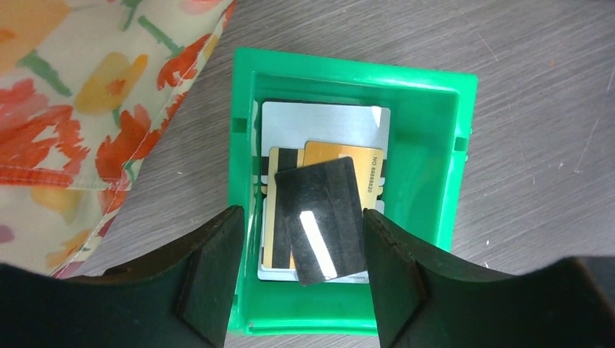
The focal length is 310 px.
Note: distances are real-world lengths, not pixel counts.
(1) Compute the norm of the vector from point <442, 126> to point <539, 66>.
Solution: 14.2 cm
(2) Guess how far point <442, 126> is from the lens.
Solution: 16.5 cm
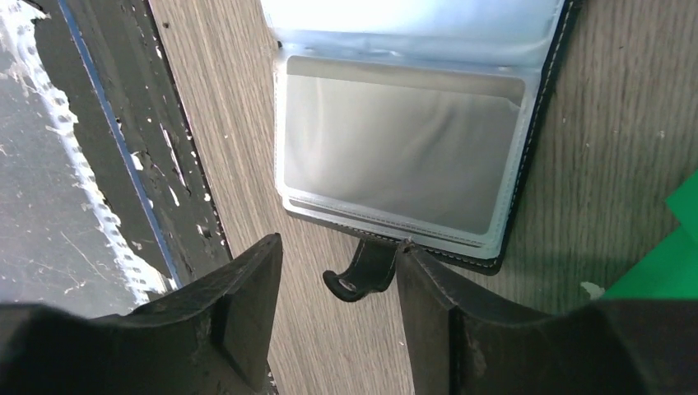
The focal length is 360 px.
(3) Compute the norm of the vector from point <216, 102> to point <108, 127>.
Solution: 9.5 cm
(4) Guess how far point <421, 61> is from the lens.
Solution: 12.0 cm
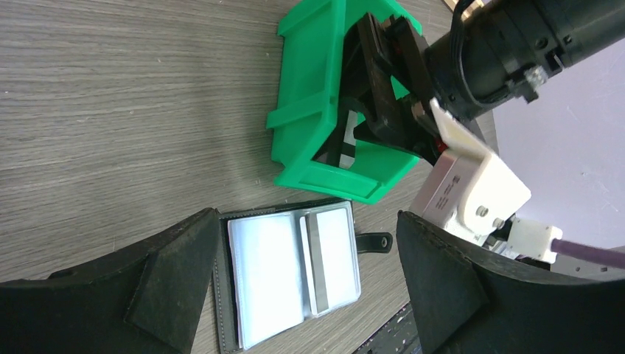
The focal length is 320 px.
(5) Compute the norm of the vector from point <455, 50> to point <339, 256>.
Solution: 19.3 cm
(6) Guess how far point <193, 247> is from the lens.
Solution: 11.8 cm
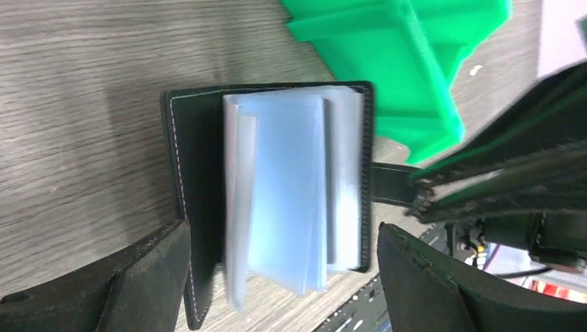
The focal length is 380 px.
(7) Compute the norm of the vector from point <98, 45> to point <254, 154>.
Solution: 8.2 cm
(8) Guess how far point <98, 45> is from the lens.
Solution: 16.1 cm
